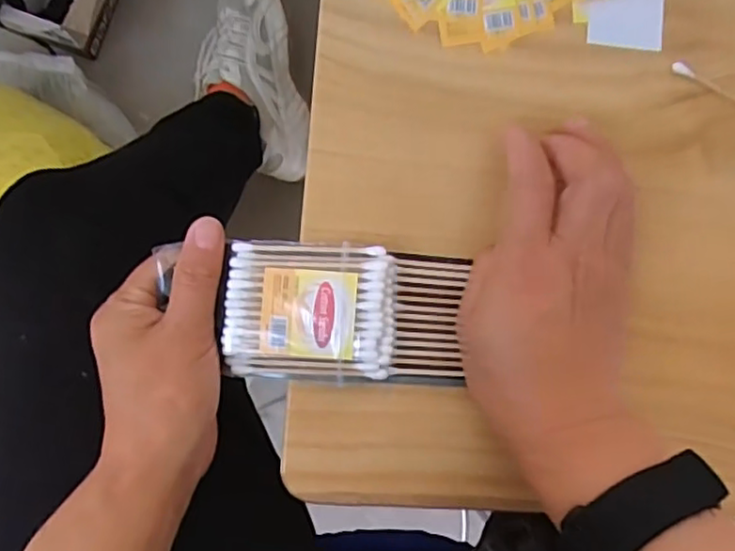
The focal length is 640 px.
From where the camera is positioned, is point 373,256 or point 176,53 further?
point 176,53

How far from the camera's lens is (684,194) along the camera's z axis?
32.4cm

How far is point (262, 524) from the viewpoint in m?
0.381

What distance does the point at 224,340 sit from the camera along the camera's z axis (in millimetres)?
294

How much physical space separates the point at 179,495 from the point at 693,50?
33.0 cm

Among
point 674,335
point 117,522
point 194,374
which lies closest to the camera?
point 117,522

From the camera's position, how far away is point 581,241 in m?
0.272

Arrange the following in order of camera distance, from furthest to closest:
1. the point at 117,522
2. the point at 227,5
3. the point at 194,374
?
1. the point at 227,5
2. the point at 194,374
3. the point at 117,522

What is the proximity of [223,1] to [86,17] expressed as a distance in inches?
6.09

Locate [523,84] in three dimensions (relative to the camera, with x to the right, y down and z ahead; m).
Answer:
(0.075, -0.093, 0.311)

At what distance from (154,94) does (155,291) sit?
0.588 meters

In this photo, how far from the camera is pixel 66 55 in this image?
763 millimetres

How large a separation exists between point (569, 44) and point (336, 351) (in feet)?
0.619

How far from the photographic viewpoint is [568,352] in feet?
0.876

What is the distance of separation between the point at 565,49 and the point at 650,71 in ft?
0.150

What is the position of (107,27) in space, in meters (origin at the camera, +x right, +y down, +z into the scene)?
(-0.329, -0.313, 0.811)

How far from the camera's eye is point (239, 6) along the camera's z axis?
2.415ft

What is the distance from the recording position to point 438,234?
0.301m

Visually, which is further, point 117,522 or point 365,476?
point 365,476

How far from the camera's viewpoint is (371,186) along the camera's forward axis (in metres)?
0.300

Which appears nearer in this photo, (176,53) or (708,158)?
(708,158)

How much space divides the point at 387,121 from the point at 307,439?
0.153 metres

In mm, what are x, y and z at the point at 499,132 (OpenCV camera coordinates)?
(63, -68, 306)
